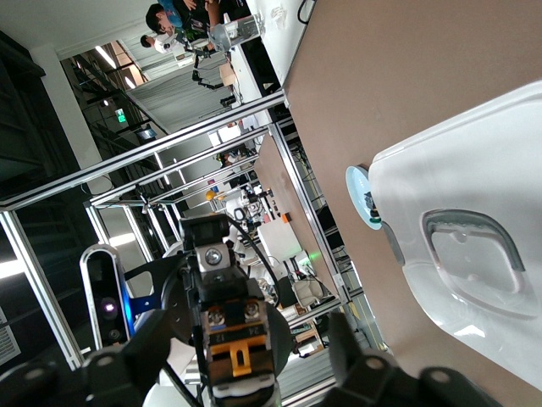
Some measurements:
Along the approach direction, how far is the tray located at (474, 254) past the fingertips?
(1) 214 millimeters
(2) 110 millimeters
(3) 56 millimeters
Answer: 2
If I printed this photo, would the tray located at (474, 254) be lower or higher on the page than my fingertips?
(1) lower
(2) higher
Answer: 2
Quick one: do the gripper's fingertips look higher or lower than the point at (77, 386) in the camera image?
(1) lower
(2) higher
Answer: 2
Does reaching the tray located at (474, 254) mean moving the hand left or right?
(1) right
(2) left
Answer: 1
